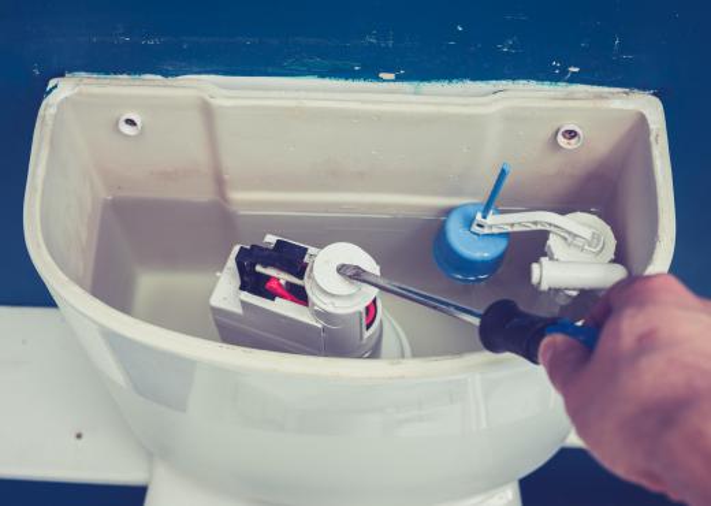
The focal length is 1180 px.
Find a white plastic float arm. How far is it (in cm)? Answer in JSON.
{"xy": [542, 223], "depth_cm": 74.6}
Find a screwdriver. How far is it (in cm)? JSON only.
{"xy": [490, 322], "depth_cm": 63.1}
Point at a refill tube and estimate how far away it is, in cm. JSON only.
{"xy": [574, 275], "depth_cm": 72.0}
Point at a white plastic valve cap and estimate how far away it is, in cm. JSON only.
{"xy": [337, 283], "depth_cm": 70.2}
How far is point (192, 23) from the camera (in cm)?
73.1
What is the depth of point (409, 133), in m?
0.785
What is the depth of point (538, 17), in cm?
71.0
